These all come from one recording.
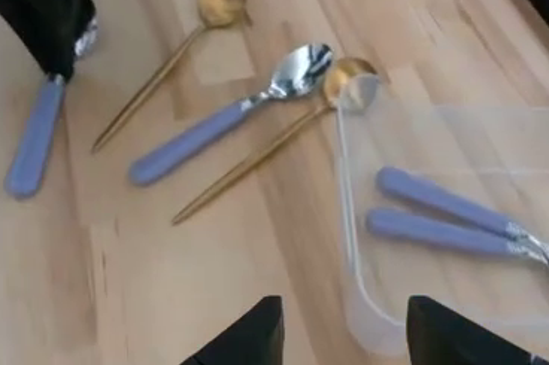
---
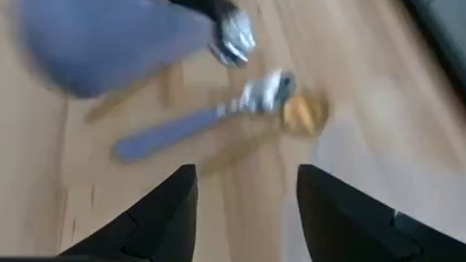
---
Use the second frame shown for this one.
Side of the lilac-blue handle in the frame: left.
